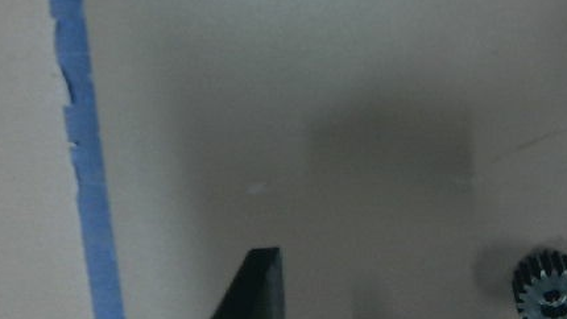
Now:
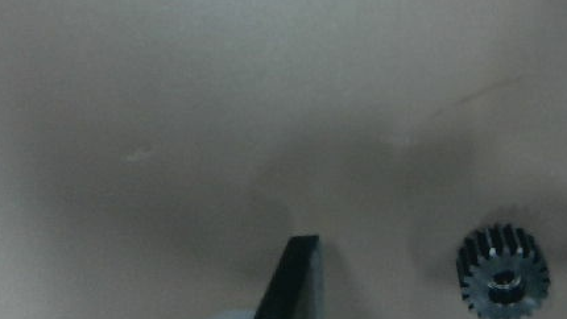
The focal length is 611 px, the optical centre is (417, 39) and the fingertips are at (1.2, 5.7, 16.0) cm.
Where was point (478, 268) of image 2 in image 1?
[530, 287]
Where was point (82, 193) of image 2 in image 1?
[212, 217]
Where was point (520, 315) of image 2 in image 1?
out of view
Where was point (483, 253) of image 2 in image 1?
[535, 274]
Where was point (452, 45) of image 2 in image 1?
[509, 103]
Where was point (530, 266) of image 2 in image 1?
out of view
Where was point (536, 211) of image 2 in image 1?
out of view
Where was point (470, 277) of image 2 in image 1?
[524, 294]
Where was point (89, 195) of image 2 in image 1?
[217, 219]
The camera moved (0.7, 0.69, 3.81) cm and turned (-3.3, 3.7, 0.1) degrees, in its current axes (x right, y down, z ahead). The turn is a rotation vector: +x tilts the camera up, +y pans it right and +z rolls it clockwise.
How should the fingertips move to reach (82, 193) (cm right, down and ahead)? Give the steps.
In image 1: (212, 217)
Lens distortion: small
With the camera's turn undone = (212, 217) rotated by (3.3, -3.7, -0.1) degrees = (171, 184)
Shift in x = 171 - 82 = 89 px
Pixels from centre = 171 - 417 = -246 px
Depth = (focal length * move right - pixels from centre * move ahead) / shift = (611 * 0.7 - (-246) * 3.81) / 89 = (427.7 - (-937.26)) / 89 = 1364.96 / 89 = 15.3 cm
Right of the camera = (x - centre x) * depth / focal length = (82 - 417) * 15.3 / 611 = -8.4 cm
Down from the camera = (y - centre y) * depth / focal length = (193 - 39) * 15.3 / 611 = 3.9 cm
From the fingertips = (right, down, depth) - fingertips = (-8.4, 3.9, 15.3) - (1.2, 5.7, 16.0) = (-9.6, -1.8, -0.7) cm
Is that point where the fingertips would close? no
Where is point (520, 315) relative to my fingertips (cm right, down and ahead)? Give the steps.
In image 1: out of view, so can't triangulate
Estimated depth ~ 15.1 cm
Right of the camera = (x - centre x) * depth / focal length = (520 - 417) * 15.1 / 611 = 2.5 cm
Down from the camera = (y - centre y) * depth / focal length = (315 - 39) * 15.1 / 611 = 6.8 cm
From the fingertips = (right, down, depth) - fingertips = (2.5, 6.8, 15.1) - (1.2, 5.7, 16.0) = (1.3, 1.1, -0.9) cm
Is that point where the fingertips would close? maybe
